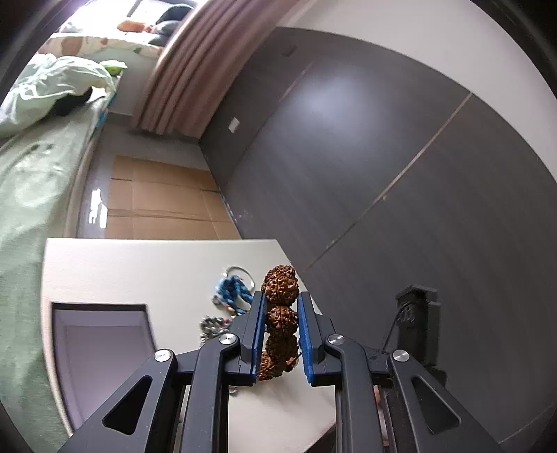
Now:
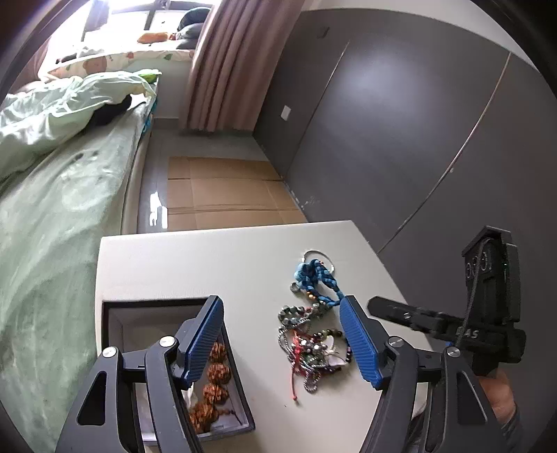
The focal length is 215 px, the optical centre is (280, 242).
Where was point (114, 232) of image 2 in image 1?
[58, 232]
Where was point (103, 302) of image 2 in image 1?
[52, 303]
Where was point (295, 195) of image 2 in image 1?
[229, 207]
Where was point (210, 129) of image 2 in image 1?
[159, 131]
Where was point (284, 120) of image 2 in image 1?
[231, 132]
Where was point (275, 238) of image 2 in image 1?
[201, 253]
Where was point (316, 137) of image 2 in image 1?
[258, 153]
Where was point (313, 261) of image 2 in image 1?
[233, 277]
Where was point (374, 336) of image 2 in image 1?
on the gripper
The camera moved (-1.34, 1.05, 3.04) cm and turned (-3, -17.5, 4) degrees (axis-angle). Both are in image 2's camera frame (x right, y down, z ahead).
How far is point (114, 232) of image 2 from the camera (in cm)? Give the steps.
Same point in image 1: (58, 232)
Lens distortion: too large to triangulate
Depth ≈ 30.0 cm
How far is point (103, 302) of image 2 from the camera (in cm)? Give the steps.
Same point in image 1: (52, 303)
Lens distortion: too large to triangulate
Depth ≈ 12.3 cm
